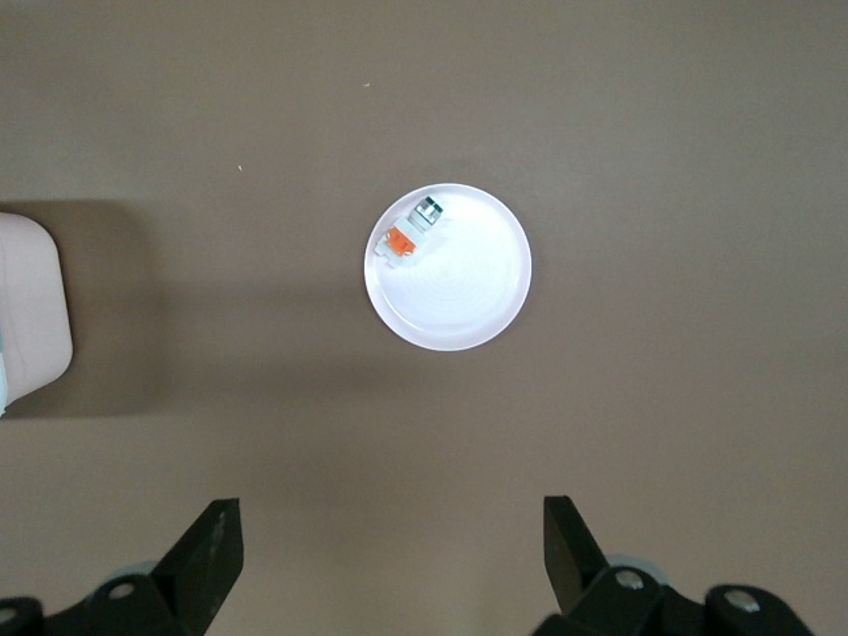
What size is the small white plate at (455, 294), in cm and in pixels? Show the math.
Physical span: about 18.3 cm
Edges: (447, 184), (447, 350)
Span in pixels = 350 - 184 = 166 px
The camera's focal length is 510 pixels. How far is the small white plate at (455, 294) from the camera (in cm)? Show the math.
Depth = focal length * physical span / span in pixels = 510 * 18.3 / 166 = 56.2 cm
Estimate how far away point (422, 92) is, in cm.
54.9
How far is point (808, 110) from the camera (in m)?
0.541
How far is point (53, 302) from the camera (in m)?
0.568
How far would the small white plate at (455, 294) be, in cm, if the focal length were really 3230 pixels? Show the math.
Depth = focal length * physical span / span in pixels = 3230 * 18.3 / 166 = 356.1 cm
